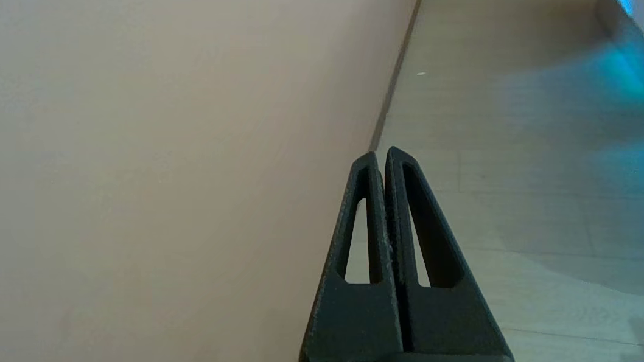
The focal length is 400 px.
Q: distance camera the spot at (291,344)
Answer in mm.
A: 725 mm.
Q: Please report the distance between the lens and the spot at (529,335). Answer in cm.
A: 74.1 cm.
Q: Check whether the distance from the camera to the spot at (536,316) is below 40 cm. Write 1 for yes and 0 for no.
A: 0
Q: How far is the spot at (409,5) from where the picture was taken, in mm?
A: 2043 mm.
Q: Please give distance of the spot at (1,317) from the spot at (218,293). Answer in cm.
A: 25.6 cm.
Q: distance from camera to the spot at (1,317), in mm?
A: 281 mm.
